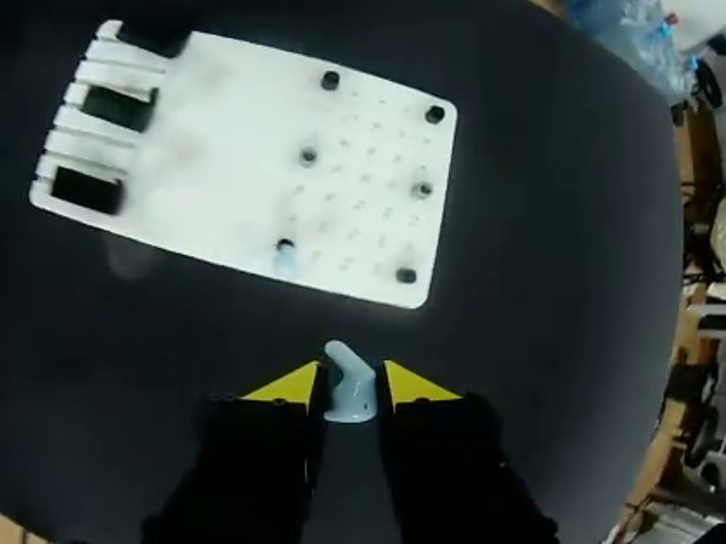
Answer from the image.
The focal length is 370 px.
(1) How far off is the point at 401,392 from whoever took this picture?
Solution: 9.1 centimeters
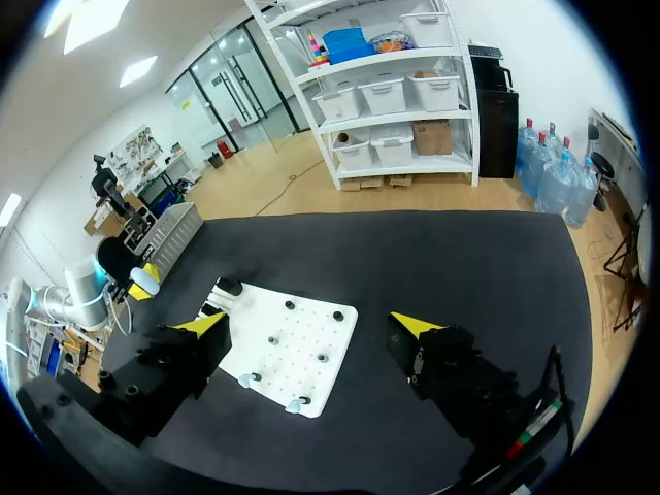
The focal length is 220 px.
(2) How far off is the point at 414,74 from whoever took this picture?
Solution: 96.9 centimeters
